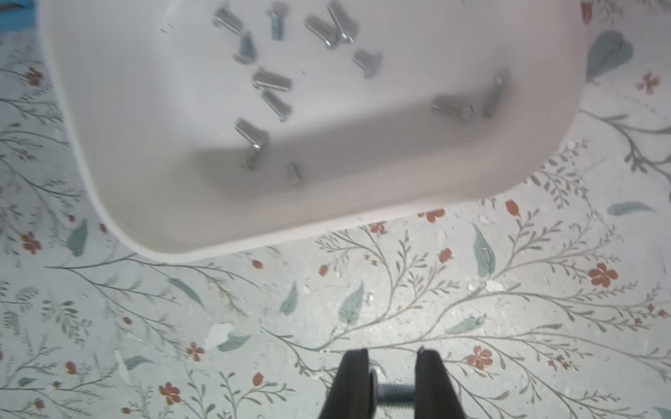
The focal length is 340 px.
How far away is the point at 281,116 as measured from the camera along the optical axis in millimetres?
228

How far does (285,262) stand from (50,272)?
21.7 cm

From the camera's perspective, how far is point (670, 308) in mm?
173

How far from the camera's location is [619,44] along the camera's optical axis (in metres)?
0.154

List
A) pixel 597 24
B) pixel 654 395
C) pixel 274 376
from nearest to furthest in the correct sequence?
pixel 597 24
pixel 654 395
pixel 274 376

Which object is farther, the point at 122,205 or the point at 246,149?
the point at 246,149

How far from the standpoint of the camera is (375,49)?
197 millimetres

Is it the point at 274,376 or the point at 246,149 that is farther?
the point at 274,376

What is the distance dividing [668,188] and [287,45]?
0.235 meters

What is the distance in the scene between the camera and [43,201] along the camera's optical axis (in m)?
0.321

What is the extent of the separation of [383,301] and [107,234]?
0.225 meters

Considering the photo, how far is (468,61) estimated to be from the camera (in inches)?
7.12

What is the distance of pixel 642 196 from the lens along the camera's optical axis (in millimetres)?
166

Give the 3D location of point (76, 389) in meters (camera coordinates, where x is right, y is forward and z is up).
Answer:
(-0.220, 0.354, -0.144)

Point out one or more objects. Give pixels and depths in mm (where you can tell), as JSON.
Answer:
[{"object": "single screw", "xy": [395, 390]}, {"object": "bare counter", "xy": [487, 311], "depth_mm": 212}, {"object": "white box", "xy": [107, 116], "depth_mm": 214}]

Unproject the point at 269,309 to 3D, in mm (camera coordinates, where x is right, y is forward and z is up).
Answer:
(-45, 268, -67)

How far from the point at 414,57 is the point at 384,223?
0.098 metres

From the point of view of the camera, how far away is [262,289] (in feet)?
0.874
